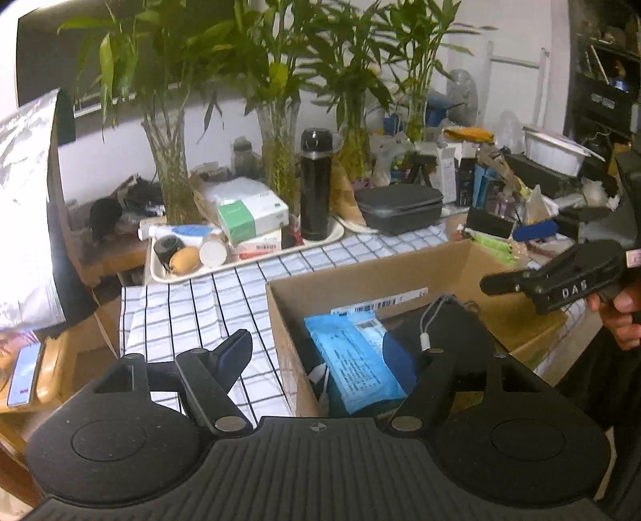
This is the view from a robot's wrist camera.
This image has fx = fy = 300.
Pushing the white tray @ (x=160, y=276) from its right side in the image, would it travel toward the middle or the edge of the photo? The edge.
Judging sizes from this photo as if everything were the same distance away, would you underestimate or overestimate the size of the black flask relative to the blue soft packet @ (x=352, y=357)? Underestimate.
